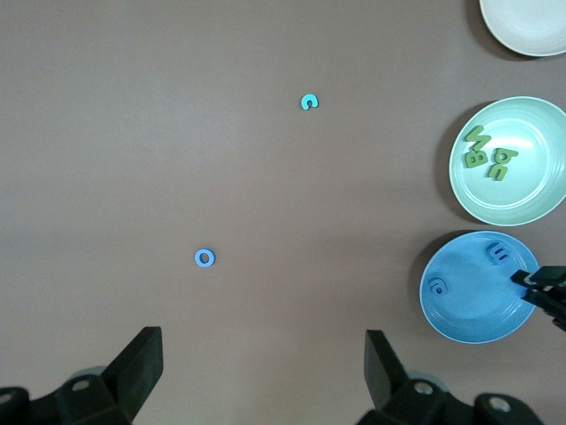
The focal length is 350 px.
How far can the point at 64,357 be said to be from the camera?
639 millimetres

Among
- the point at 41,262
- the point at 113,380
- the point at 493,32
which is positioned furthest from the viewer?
the point at 41,262

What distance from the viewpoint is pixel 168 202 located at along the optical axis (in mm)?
581

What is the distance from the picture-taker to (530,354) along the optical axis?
604 millimetres

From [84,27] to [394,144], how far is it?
1.706 ft

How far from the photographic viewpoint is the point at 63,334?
24.82 inches

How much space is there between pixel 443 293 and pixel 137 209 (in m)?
0.538

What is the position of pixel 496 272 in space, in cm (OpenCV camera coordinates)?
(36.0, 10.1, 57.4)

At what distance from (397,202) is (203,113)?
347 millimetres

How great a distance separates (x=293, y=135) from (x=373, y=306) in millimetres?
323

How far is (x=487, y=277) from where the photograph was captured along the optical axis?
0.577 meters

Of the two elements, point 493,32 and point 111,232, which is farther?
point 111,232

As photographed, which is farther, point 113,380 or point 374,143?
point 374,143

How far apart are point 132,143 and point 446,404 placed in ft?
1.897

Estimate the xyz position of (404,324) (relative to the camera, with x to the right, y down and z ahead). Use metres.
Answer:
(0.215, 0.198, 0.604)

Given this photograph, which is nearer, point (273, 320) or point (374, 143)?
point (374, 143)

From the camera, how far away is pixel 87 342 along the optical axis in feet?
2.072

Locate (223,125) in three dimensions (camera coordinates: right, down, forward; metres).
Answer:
(-0.095, -0.140, 0.556)

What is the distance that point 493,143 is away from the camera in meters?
0.539

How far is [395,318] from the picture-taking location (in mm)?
602

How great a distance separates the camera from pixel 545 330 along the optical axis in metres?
0.595

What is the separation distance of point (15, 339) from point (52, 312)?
0.094m

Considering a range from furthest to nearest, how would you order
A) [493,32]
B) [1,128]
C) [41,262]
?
1. [41,262]
2. [1,128]
3. [493,32]
